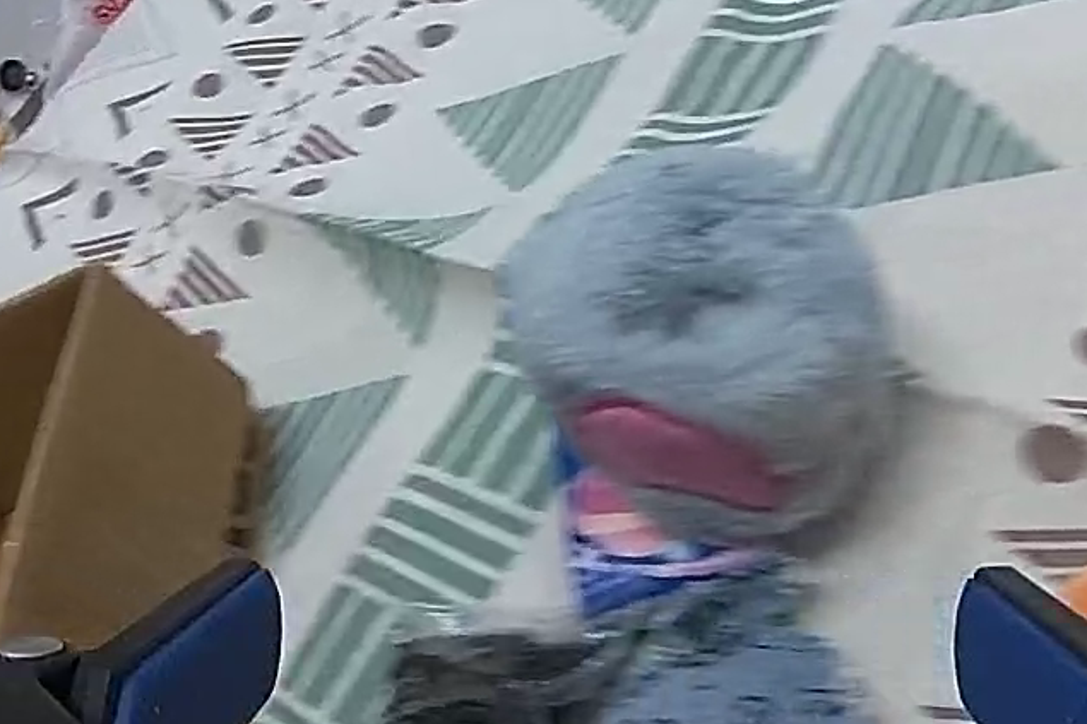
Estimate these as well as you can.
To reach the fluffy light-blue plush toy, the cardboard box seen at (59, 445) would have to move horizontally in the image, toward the right.
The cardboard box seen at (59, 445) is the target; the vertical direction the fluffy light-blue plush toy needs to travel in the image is down.
